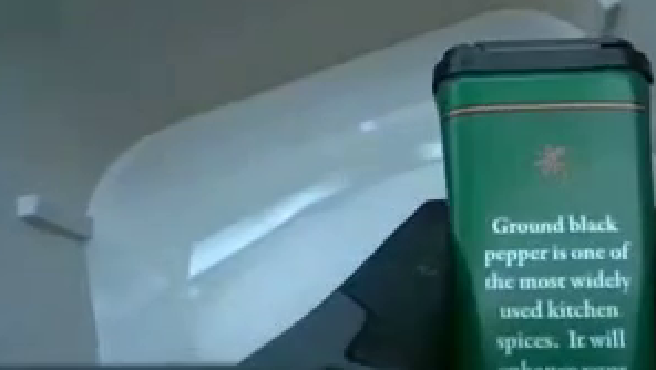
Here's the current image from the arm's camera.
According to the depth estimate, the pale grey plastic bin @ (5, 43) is 145 millimeters from the camera.
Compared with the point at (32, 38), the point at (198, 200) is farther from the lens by 29 millimeters.
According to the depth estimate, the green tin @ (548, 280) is 83 millimeters from the camera.
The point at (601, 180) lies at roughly 83 millimeters from the camera.
